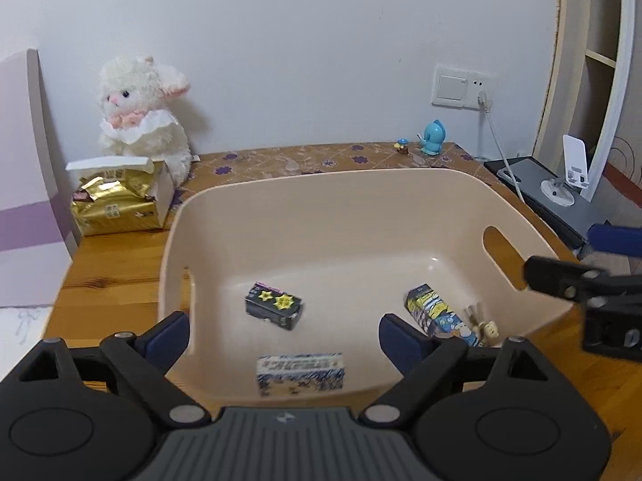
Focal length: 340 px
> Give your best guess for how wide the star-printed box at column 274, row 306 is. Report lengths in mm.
About 30 mm.
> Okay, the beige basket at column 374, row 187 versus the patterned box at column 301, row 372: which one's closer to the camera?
The patterned box.
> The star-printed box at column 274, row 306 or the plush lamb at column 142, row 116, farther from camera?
The plush lamb.
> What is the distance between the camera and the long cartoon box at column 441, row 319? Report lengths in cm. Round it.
About 28 cm.
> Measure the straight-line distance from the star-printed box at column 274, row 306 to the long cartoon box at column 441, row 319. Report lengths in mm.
About 156 mm.
